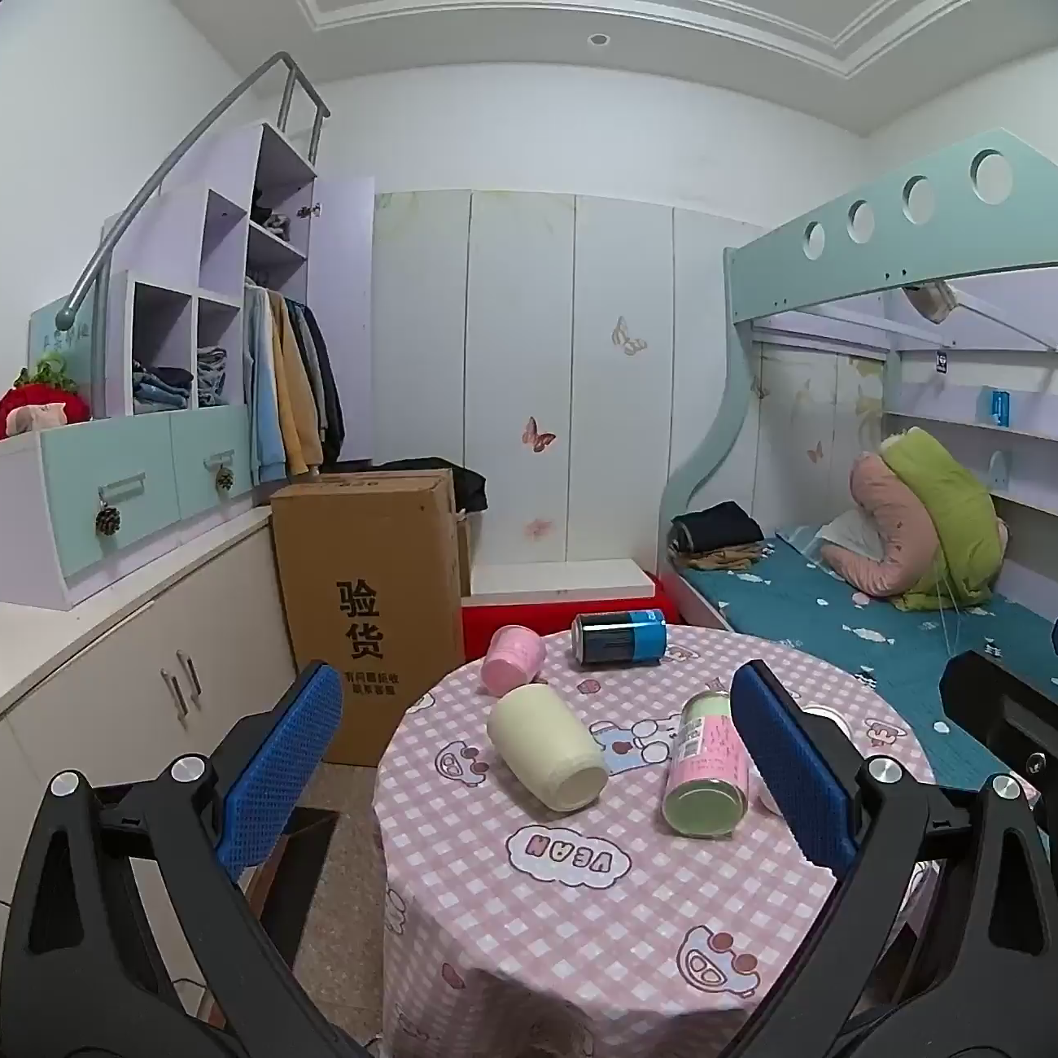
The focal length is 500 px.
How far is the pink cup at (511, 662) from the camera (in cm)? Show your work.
Physical size ≈ 6.4 cm
Edges: (486, 652), (539, 674)
Size in the image = √((539 - 486)² + (674 - 652)²) = 57 px
Distance from the camera = focal length · physical size / size in the image = 500 · 6.4 / 57 = 56.1 cm
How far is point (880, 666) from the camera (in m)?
0.99
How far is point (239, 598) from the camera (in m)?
0.97
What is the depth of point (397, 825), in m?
0.35
